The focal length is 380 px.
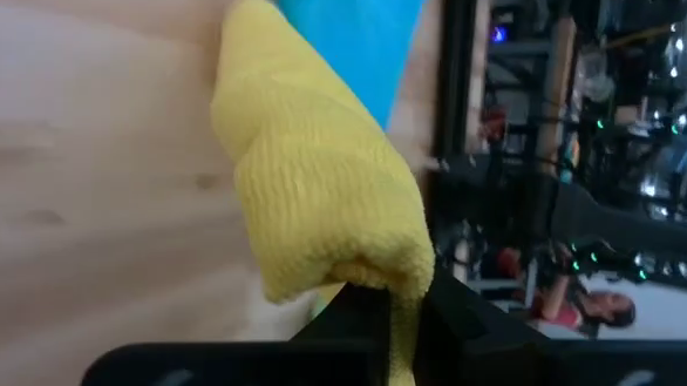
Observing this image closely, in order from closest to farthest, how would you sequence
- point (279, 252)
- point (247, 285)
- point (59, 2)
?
point (279, 252) → point (59, 2) → point (247, 285)

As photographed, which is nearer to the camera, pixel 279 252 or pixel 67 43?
pixel 279 252

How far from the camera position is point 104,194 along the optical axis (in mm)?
171

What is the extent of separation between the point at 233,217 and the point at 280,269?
0.513 ft

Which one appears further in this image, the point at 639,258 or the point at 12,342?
the point at 639,258

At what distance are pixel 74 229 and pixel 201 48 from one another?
0.10 meters

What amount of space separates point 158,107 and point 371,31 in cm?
20.0

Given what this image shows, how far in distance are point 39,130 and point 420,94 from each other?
1.136 feet

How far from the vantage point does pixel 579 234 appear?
15.50 inches

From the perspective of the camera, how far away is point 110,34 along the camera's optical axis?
165 millimetres

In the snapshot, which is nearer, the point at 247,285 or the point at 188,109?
the point at 188,109

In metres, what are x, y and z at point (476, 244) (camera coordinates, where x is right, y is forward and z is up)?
(0.172, 0.483, -0.067)

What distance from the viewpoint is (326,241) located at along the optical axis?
8.1 centimetres

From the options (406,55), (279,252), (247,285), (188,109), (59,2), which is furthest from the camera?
(406,55)

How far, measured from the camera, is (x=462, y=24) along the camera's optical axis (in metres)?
0.47

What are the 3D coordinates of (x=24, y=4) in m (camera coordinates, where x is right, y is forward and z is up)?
(-0.115, 0.142, 0.068)

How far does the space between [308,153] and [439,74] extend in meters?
0.40

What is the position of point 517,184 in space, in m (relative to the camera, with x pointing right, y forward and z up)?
(0.203, 0.434, 0.009)

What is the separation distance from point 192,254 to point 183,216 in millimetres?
23

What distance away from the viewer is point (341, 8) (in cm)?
28.6

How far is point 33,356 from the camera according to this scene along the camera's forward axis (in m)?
0.16

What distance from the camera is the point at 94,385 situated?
36 millimetres

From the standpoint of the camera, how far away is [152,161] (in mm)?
187
